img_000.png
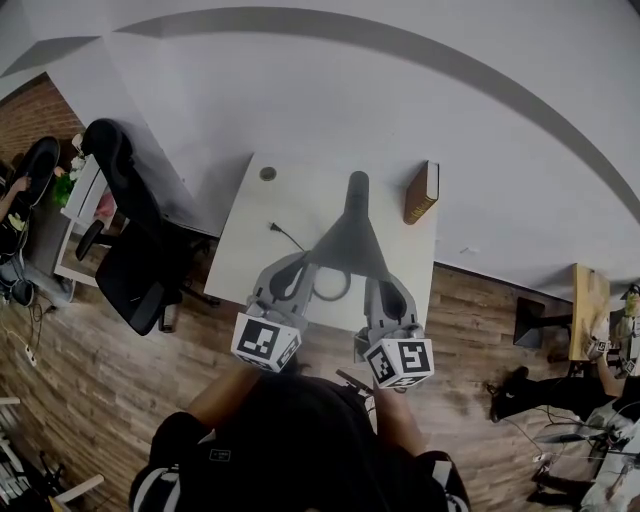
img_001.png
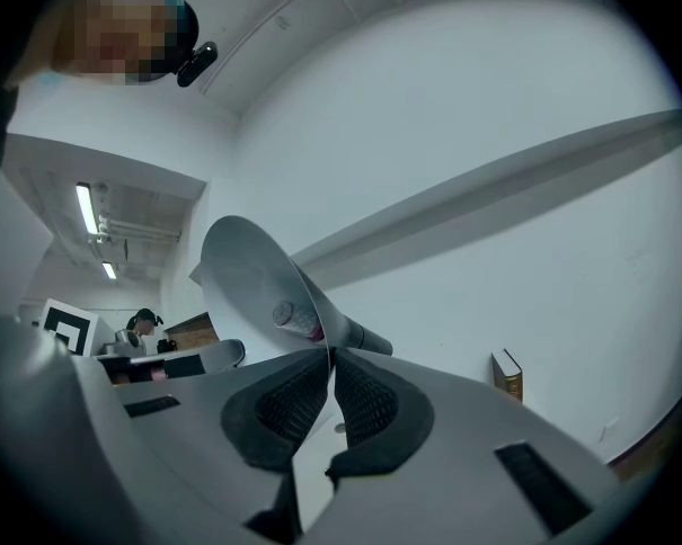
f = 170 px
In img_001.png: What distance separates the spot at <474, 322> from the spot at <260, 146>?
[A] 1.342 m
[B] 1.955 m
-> A
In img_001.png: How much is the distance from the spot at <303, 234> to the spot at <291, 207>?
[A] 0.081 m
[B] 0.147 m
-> B
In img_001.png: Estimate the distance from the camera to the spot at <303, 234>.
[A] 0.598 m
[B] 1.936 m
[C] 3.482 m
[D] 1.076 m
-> A
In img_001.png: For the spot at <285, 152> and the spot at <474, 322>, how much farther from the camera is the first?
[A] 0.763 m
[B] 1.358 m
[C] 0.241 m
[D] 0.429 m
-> C
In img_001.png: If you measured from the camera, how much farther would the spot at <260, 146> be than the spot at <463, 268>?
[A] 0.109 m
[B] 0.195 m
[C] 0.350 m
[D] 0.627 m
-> C
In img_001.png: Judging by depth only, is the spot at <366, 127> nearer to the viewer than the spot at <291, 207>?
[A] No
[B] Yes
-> B
